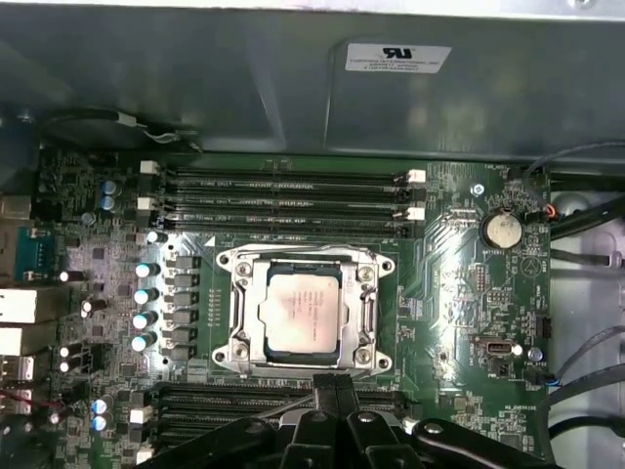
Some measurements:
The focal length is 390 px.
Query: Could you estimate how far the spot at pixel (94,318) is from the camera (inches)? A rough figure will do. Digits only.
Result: 9
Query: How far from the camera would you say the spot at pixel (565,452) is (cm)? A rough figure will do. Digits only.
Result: 23
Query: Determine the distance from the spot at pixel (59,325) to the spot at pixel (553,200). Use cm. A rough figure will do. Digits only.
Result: 31
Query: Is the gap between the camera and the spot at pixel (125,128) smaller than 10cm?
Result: no
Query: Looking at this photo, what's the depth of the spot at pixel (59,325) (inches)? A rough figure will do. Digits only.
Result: 9
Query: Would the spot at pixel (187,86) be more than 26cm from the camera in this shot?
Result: no
